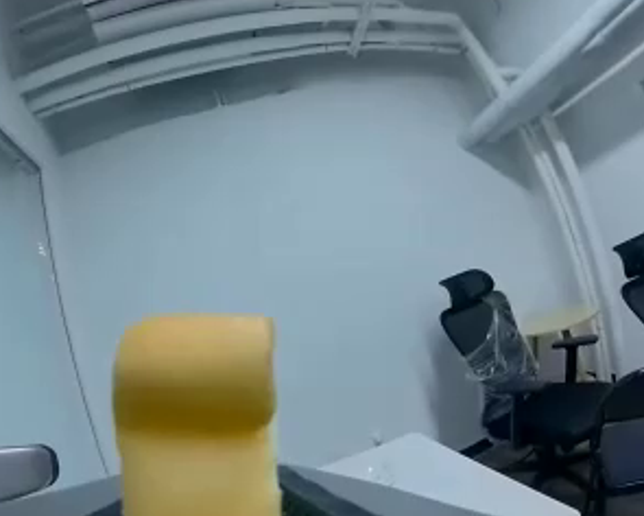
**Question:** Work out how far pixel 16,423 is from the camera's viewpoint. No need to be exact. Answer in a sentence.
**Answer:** I'd say 0.7 m.

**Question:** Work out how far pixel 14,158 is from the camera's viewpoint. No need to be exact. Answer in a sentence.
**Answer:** I'd say 1.2 m.

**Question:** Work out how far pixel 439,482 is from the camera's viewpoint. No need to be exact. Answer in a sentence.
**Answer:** I'd say 0.7 m.

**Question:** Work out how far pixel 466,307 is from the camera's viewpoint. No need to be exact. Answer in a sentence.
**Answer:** I'd say 1.8 m.

